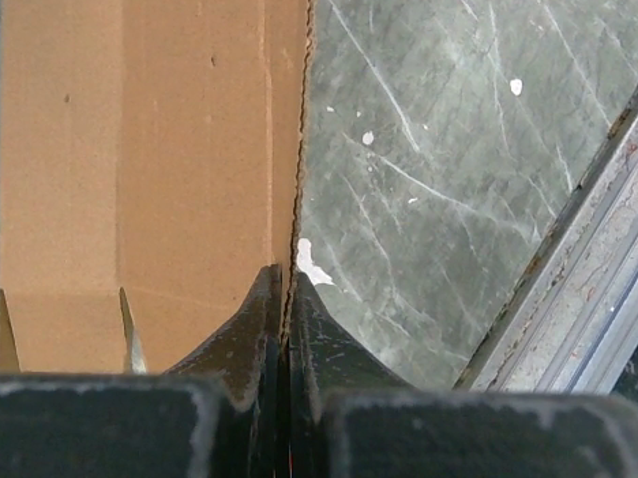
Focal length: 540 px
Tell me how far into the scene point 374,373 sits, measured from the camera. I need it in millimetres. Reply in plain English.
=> In camera coordinates, point 374,373 has a depth of 83 millimetres.
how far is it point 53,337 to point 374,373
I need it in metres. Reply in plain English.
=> The straight-line distance between point 53,337 and point 374,373 is 0.237 metres.
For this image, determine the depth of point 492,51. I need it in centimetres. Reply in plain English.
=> The z-distance from the camera to point 492,51 is 33.8 centimetres.
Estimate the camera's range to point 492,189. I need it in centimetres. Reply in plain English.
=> From the viewpoint of this photo, point 492,189 is 34.2 centimetres away.
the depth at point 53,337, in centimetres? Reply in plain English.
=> Seen from the camera, point 53,337 lies at a depth of 26.9 centimetres.
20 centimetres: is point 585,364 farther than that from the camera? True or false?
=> True
